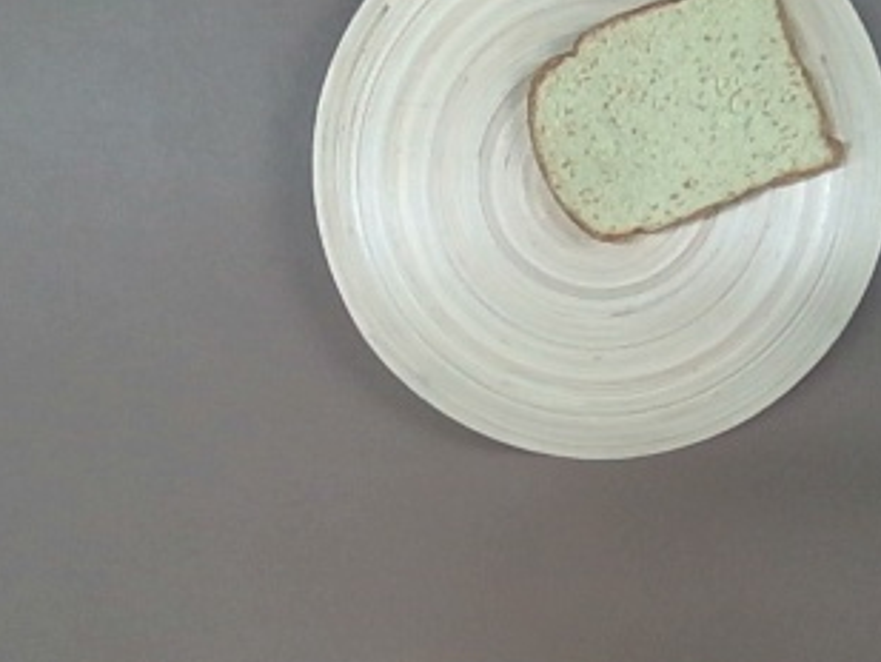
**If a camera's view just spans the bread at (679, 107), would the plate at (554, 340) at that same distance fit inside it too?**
no

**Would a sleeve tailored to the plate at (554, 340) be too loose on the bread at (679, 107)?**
yes

